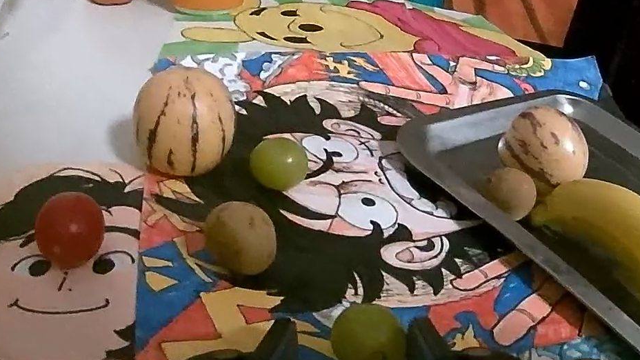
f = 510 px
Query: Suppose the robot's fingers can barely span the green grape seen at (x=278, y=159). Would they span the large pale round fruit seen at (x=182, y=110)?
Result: no
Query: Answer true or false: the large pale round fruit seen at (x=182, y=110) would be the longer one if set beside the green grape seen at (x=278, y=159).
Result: true
